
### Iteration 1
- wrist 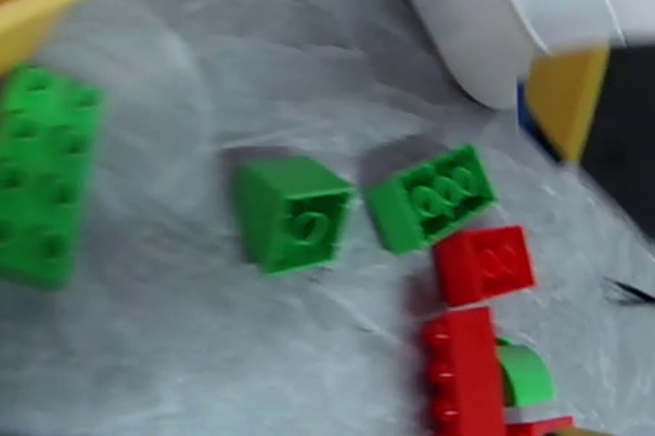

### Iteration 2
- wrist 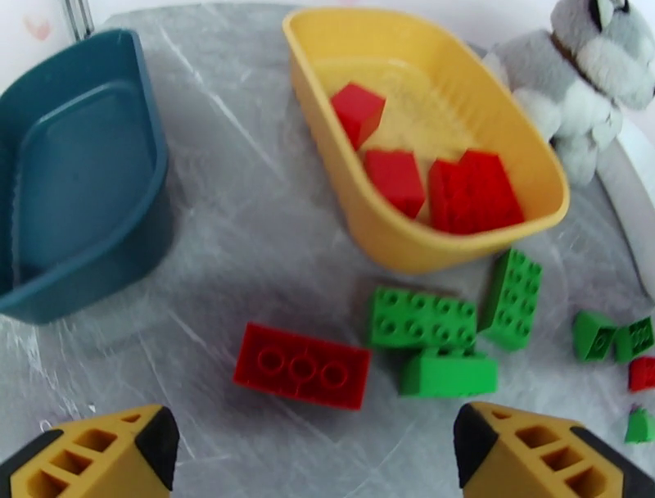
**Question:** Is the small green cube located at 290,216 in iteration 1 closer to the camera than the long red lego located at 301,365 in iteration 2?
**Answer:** no

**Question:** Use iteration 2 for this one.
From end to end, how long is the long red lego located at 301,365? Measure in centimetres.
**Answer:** 6.4 centimetres

